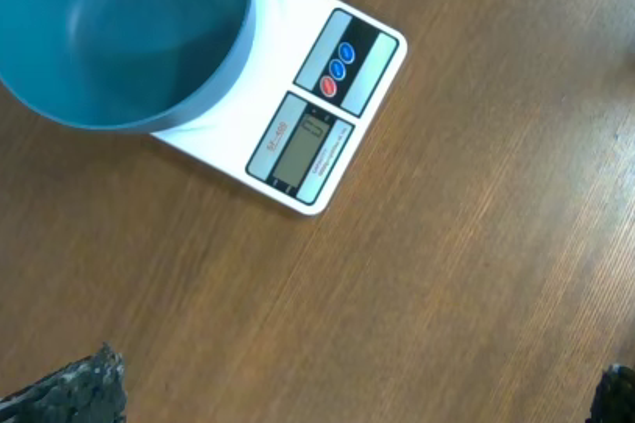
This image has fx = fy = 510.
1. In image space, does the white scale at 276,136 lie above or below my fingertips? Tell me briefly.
In the image, the white scale at 276,136 is above the fingertips.
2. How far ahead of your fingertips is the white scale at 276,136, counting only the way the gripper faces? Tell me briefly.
About 11.0 inches along the axis.
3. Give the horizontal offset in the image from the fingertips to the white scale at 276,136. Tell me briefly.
Approximately 2.5 inches to the left.
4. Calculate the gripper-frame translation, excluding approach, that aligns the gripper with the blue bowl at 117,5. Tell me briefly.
Correction is 7.1 inches to the left and 1.8 inches up.
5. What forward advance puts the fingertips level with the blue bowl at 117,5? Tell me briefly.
The blue bowl at 117,5 is 12.6 inches ahead.
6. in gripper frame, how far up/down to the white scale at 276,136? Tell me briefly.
Shift 1.6 inches down.
